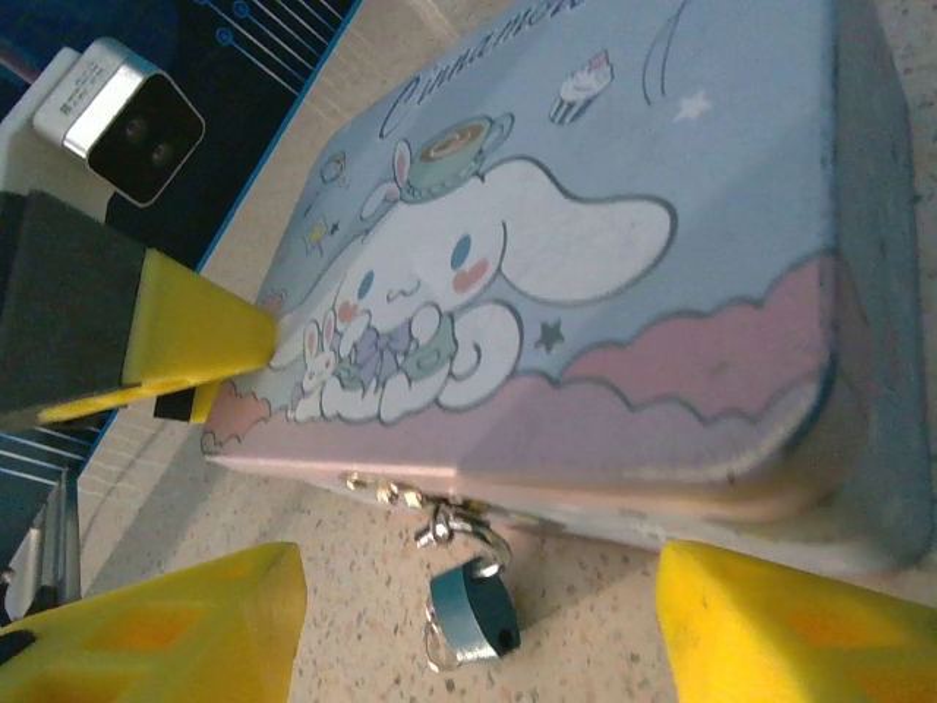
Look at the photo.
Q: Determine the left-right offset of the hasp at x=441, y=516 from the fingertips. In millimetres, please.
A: Left by 8 mm.
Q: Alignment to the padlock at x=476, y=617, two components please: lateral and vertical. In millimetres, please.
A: Left by 0 mm and down by 49 mm.
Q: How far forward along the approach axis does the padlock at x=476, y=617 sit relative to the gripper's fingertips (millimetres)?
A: 31 mm.
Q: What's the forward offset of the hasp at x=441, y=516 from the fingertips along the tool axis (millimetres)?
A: 34 mm.
